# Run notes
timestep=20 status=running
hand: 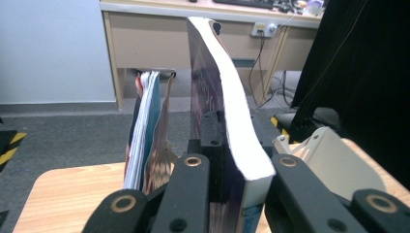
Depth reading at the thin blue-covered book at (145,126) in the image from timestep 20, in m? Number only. 0.15
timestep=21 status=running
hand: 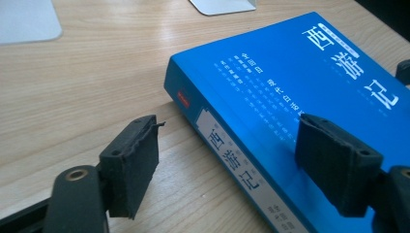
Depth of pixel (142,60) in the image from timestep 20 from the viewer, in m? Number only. 1.43
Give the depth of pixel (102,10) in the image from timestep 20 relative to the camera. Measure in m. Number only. 1.16
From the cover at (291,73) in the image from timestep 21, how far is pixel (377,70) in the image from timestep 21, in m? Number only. 0.10
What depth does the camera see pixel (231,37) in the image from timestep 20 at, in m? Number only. 1.45
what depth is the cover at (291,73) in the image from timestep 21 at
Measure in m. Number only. 0.14
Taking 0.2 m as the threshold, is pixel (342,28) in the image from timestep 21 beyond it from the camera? yes
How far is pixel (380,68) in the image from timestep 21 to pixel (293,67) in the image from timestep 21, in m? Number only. 0.10
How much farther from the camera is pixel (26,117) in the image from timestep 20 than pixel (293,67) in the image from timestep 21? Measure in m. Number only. 1.29
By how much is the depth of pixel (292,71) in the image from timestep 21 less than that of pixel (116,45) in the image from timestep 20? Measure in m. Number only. 1.17
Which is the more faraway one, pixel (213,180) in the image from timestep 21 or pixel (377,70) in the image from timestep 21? pixel (377,70) in the image from timestep 21
